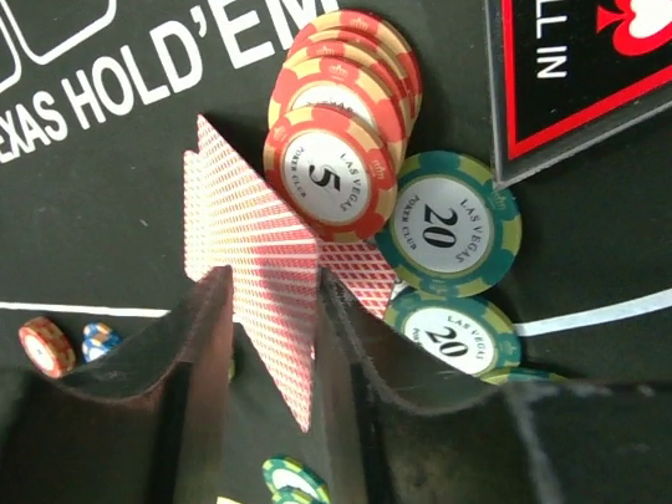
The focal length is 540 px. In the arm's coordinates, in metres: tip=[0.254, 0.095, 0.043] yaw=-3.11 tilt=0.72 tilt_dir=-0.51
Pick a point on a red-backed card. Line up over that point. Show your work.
Red-backed card: pixel (260, 242)
Where the gripper would land: (282, 297)
Offset right in the image: about -0.013 m
Offset up in the image: about 0.010 m
Image right, in the arm's axes = (cos(yaw), sin(yaw)) = (cos(-3.11), sin(-3.11)) = (-1.000, -0.032)
Image up, in the arm's axes = (-sin(yaw), cos(yaw)) = (0.032, -1.000)
Move = offset right * image right + offset up * image up = -0.013 * (-1.000, -0.032) + 0.010 * (0.032, -1.000) = (0.013, -0.010) m
New position = tip + move = (0.254, 0.095) + (0.013, -0.010) = (0.267, 0.085) m
Distance to move = sqrt(0.013^2 + (-0.010)^2) = 0.016 m
Lined up already (within 0.02 m)? 0.016 < 0.02, so yes
